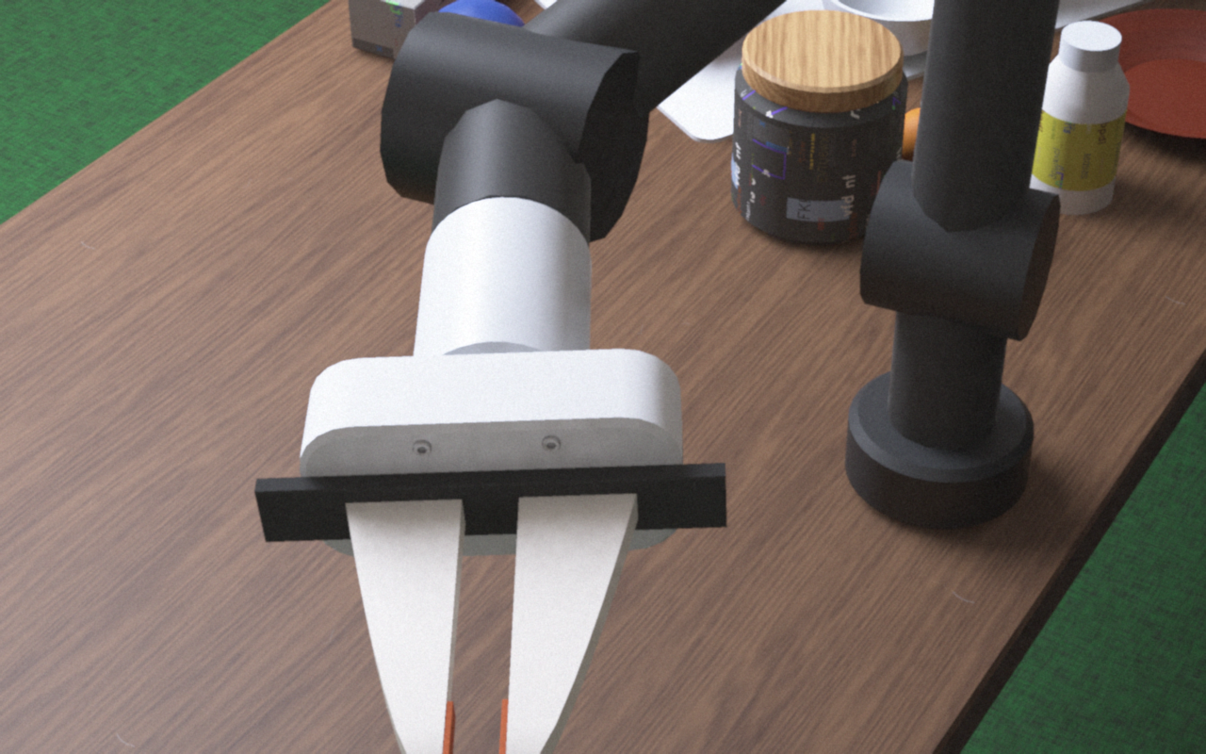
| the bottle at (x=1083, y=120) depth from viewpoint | 112.9 cm |
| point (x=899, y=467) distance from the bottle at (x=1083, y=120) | 27.0 cm |
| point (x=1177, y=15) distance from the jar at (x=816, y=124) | 31.9 cm |
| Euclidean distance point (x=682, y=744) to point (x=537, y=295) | 31.4 cm |
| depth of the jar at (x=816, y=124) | 109.5 cm |
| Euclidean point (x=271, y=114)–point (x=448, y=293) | 65.9 cm |
